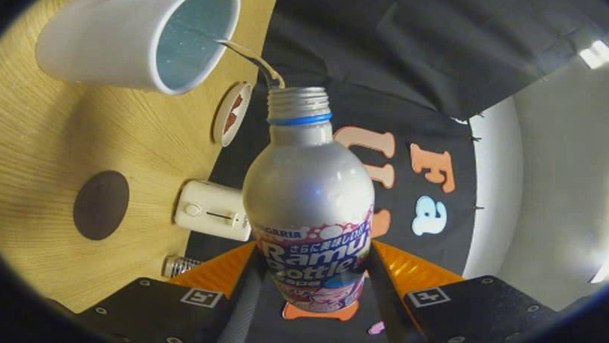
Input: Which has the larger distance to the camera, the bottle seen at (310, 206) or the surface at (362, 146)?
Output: The surface at (362, 146).
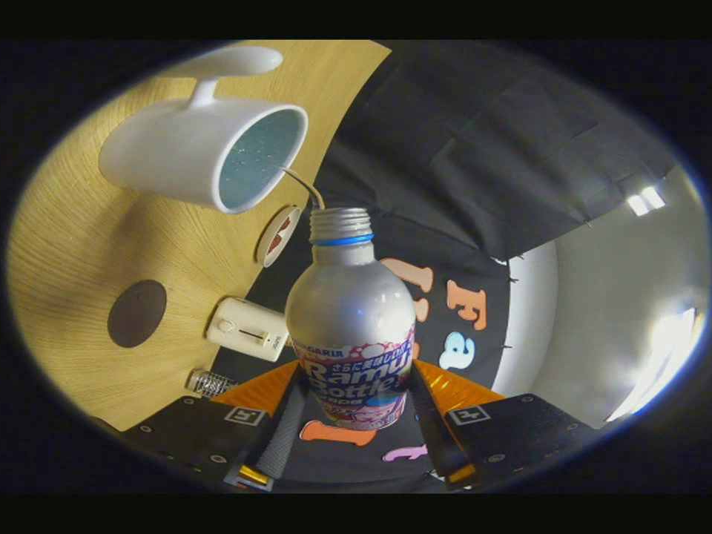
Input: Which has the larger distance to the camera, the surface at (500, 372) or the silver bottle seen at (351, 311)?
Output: The surface at (500, 372).
